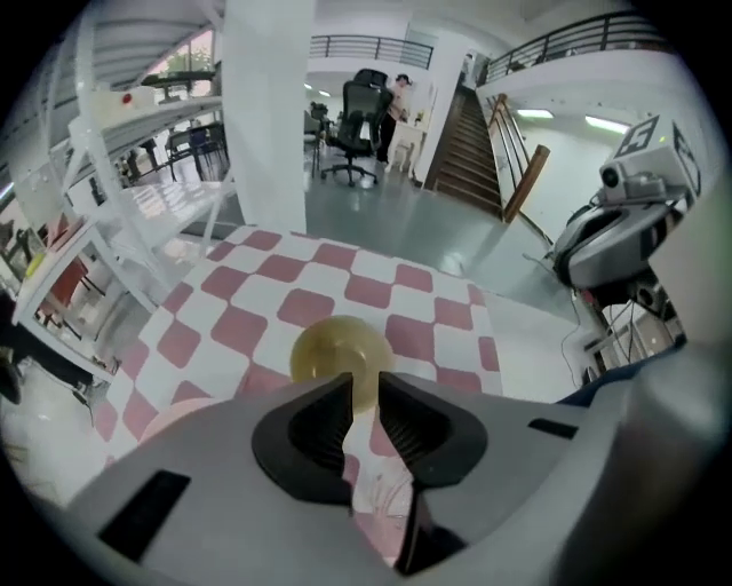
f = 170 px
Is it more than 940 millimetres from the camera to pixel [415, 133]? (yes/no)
Yes

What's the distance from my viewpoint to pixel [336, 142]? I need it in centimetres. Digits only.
142.0

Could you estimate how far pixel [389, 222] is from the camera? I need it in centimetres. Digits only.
145.8

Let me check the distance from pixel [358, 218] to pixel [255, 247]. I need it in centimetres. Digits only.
121.3

